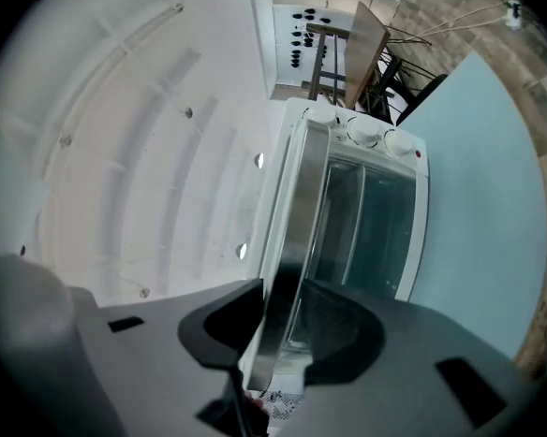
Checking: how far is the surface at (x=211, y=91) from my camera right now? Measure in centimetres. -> 282.6 cm.
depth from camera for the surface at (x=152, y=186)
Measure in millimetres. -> 2327 mm.
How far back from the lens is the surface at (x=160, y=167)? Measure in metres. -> 2.392 m.
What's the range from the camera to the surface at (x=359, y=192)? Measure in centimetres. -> 17.3 cm.
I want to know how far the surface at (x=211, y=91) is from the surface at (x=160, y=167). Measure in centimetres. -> 250.8 cm.
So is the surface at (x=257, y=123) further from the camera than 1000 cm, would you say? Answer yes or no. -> No.
